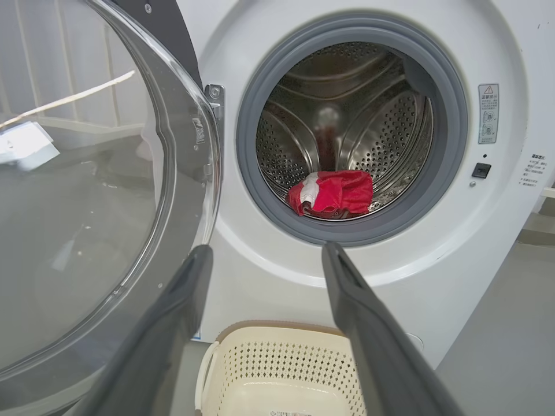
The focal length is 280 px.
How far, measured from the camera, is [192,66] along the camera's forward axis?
0.944 feet

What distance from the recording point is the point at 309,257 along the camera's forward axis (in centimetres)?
48.0

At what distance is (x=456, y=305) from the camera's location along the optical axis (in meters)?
0.48

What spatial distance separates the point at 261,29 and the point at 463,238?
415 mm

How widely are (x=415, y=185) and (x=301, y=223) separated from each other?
193mm

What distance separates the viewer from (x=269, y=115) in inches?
25.78

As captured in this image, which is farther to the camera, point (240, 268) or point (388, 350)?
point (240, 268)

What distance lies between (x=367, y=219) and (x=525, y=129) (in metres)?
0.25

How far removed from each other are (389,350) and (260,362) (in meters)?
0.54

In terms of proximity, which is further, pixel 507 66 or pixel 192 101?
pixel 507 66

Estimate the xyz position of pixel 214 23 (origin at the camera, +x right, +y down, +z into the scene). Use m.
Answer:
(-0.073, -0.213, 0.314)

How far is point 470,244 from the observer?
42.6 cm

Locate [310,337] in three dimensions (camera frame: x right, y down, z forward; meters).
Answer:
(0.060, 0.233, 0.507)

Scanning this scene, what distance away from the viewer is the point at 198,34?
1.050 ft

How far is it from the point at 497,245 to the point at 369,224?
0.19m

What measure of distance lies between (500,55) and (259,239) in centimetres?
40.9

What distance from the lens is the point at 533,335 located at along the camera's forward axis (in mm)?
706

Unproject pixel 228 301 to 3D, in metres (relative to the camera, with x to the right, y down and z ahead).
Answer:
(-0.090, 0.172, 0.517)

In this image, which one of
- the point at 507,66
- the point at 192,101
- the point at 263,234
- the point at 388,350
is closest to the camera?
the point at 388,350

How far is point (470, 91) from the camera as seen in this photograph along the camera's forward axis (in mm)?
345

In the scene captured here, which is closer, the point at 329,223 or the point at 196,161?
the point at 196,161

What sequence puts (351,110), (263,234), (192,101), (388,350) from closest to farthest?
(388,350) → (192,101) → (263,234) → (351,110)

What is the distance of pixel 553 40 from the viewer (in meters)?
0.30
